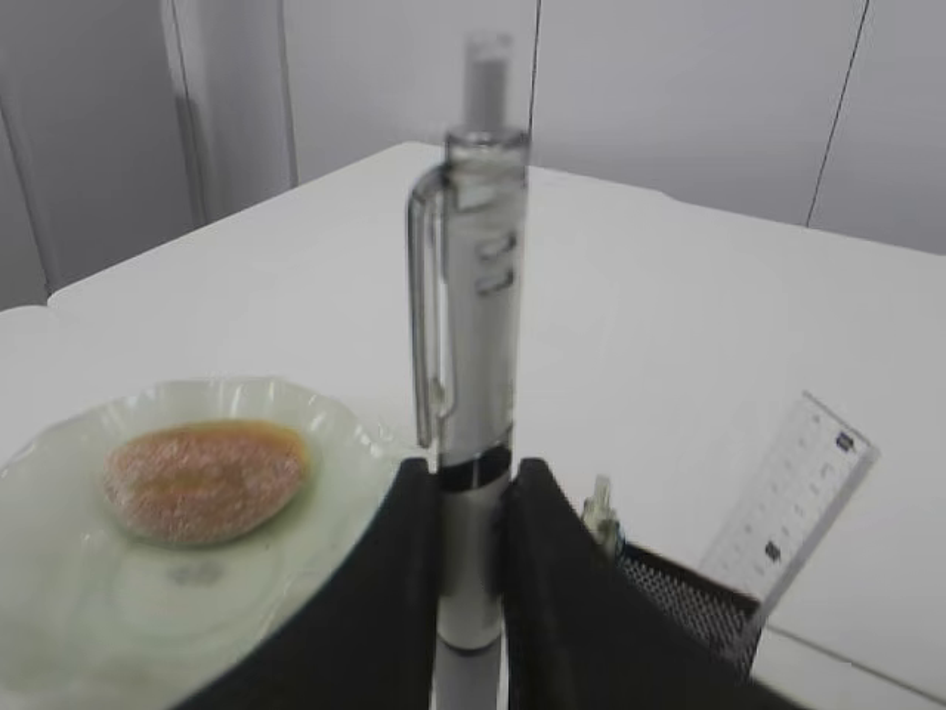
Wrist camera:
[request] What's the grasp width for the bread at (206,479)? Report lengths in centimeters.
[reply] ~7.2 cm
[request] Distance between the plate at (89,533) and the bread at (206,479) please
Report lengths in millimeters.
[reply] ~78 mm
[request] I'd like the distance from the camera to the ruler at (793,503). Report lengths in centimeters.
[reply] ~24.9 cm
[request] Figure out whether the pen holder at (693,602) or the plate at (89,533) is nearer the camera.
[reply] the pen holder
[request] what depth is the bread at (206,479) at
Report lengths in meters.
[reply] ~0.418 m
